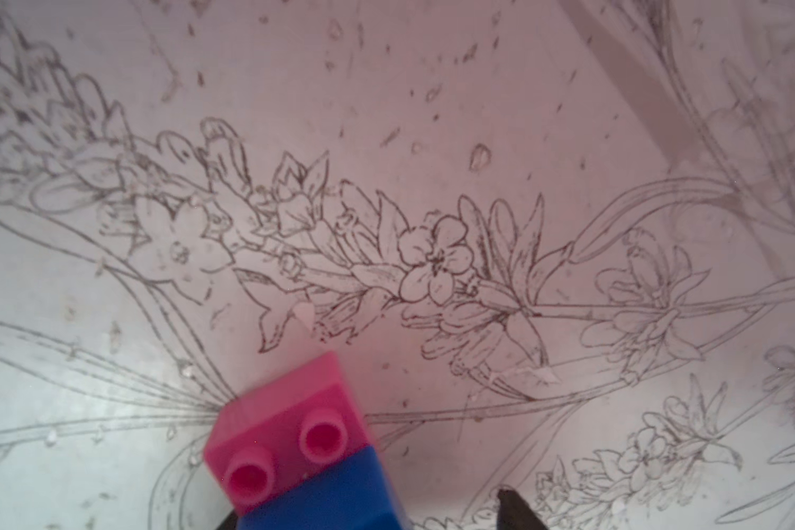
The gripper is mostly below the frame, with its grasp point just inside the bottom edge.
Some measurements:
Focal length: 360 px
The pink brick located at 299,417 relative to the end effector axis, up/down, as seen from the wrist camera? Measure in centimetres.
Up 3.5 centimeters.
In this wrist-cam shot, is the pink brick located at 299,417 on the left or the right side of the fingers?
Left.
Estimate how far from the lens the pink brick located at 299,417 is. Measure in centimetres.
7.6 centimeters.
